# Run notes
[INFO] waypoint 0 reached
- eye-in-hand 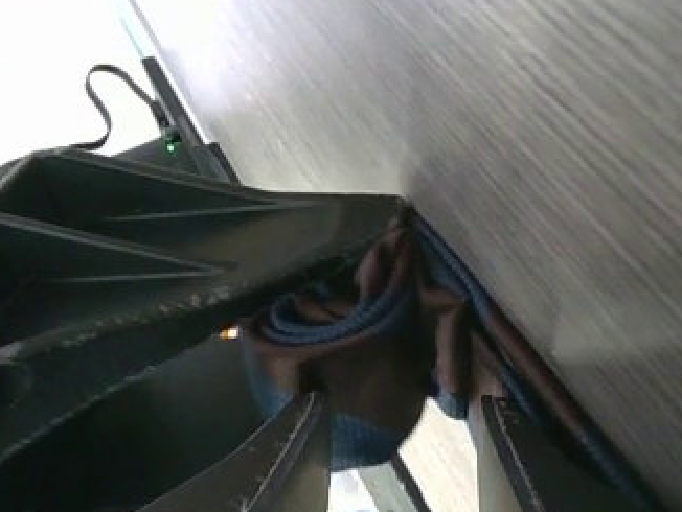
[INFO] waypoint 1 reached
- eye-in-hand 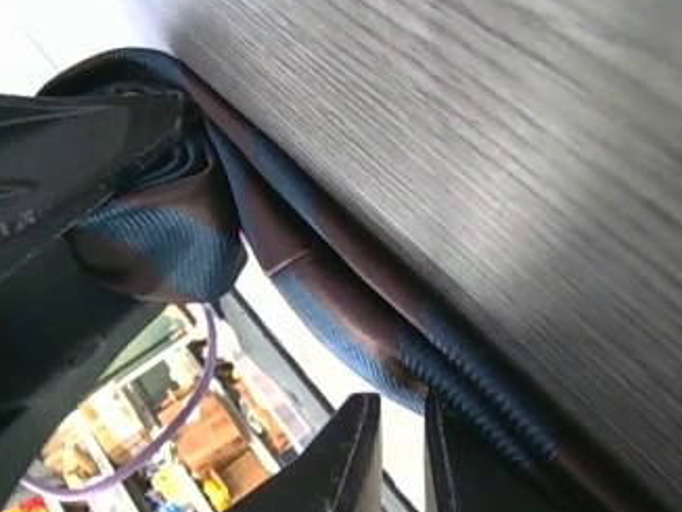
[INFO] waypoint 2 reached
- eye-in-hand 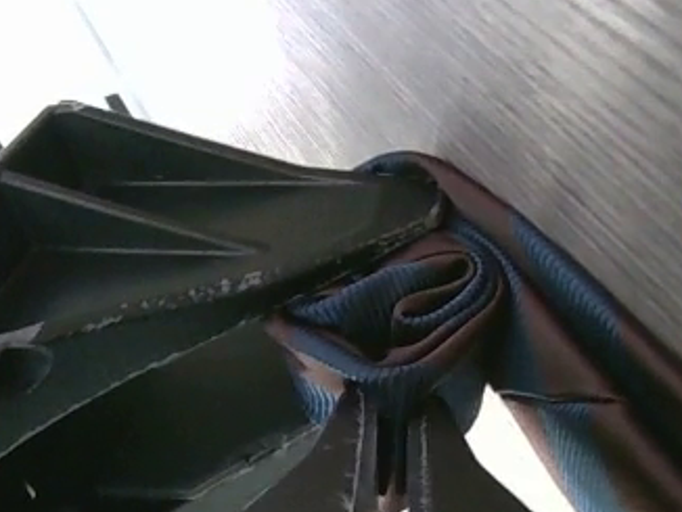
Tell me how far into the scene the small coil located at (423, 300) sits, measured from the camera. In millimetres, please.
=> 142 mm
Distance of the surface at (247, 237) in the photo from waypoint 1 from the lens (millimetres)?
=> 170 mm
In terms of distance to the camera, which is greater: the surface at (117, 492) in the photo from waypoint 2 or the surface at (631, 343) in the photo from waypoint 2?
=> the surface at (117, 492) in the photo from waypoint 2
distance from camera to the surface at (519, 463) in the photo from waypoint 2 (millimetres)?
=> 182 mm
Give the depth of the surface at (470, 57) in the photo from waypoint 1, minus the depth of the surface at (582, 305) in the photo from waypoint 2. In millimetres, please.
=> -52 mm
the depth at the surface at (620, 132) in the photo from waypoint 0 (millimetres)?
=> 87 mm
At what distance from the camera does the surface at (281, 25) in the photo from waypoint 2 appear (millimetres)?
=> 216 mm
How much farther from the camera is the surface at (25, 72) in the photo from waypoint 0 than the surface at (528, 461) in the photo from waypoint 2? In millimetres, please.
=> 645 mm
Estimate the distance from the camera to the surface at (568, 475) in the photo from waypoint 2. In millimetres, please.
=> 137 mm
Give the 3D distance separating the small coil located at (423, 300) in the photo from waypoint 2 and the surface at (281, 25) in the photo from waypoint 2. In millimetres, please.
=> 104 mm
